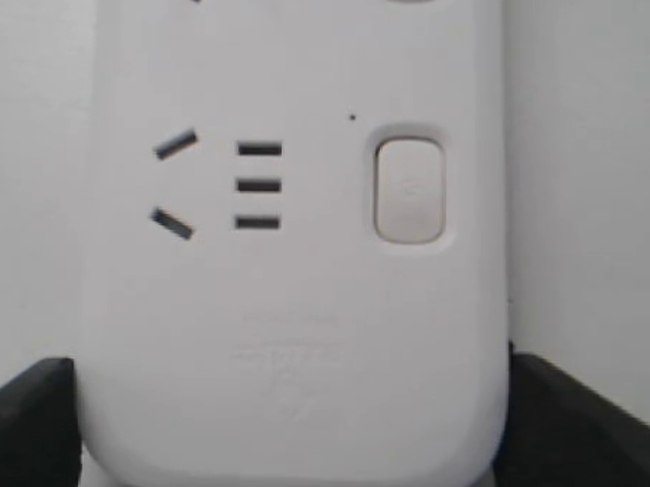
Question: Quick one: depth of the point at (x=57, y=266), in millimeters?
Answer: Maybe 144 mm.

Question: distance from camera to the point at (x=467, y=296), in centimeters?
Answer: That's 11.3 cm.

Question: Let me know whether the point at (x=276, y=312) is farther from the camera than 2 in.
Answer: Yep.

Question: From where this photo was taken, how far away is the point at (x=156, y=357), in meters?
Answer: 0.111 m.

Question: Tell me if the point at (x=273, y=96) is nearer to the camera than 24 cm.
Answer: Yep.

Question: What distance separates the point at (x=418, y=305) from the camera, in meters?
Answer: It's about 0.113 m away.

